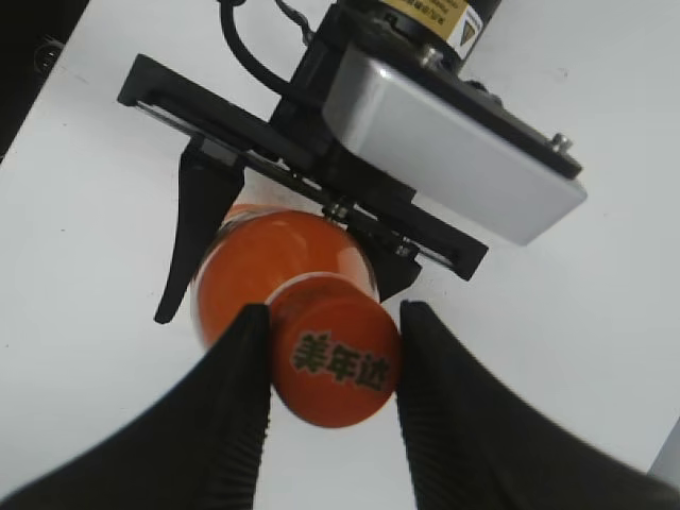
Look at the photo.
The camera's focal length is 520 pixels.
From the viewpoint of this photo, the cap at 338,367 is 0.109m away.
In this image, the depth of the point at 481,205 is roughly 0.144m.
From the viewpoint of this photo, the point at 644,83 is 0.418m away.
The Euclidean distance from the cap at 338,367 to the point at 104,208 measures 0.260m.
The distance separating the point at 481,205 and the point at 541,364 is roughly 0.323m.
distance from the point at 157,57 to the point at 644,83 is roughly 0.366m
